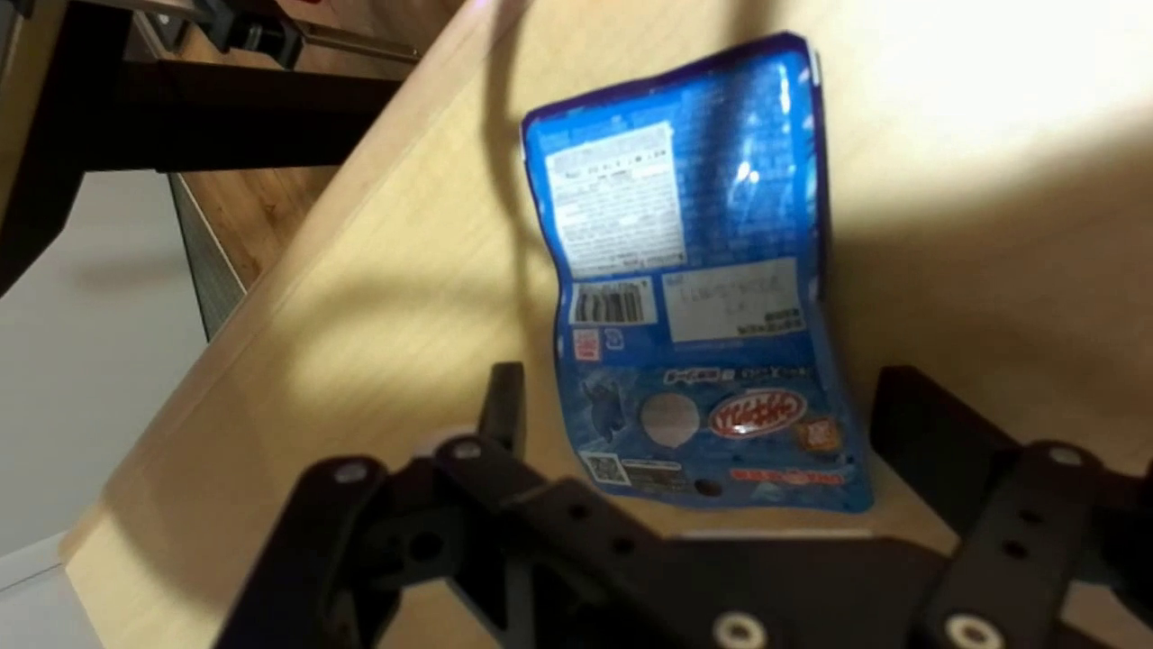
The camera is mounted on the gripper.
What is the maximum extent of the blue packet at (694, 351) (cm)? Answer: 11.6 cm.
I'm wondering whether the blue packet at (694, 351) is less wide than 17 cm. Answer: Yes.
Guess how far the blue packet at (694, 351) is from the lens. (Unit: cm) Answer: 17.3 cm.
